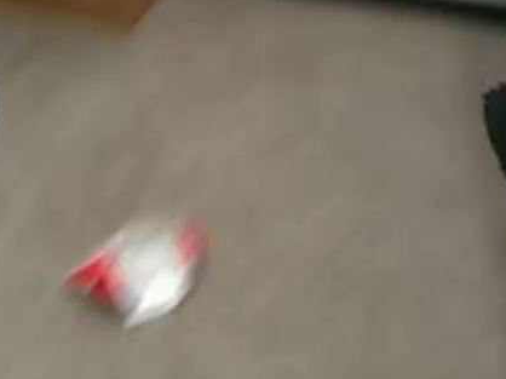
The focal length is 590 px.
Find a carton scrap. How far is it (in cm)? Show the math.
Pixel: (139, 266)
Edge pixels: (103, 306), (194, 227)
Span in pixels = √((194 - 103)² + (306 - 227)²) = 121 px
Actual span ≈ 14.1 cm
Distance = focal length · actual span / span in pixels = 590 · 14.1 / 121 = 68.8 cm
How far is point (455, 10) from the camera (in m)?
1.356
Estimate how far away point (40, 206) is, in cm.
82.5
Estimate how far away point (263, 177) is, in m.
0.892
